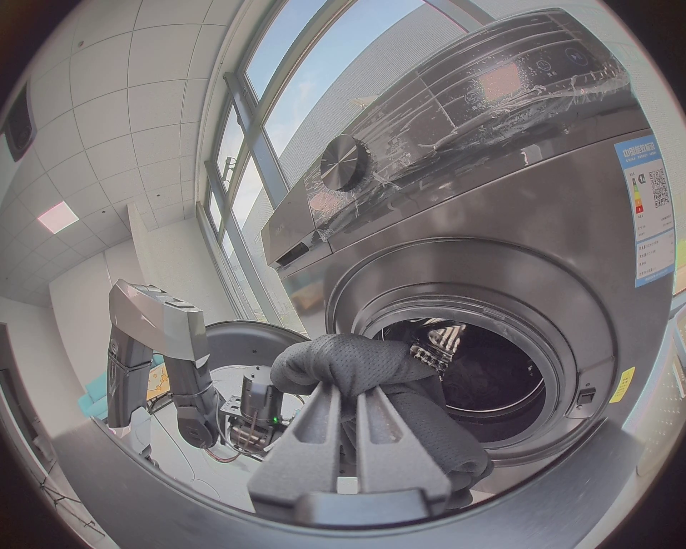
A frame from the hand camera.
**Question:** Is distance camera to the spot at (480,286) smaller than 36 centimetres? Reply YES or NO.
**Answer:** YES.

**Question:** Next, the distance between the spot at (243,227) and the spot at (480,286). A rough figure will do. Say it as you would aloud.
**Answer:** Two hundred sixty-five centimetres.

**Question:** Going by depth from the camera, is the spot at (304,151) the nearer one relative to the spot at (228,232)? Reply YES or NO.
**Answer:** YES.

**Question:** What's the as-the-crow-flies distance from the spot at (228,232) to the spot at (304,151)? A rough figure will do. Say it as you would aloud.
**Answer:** One hundred ninety-two centimetres.

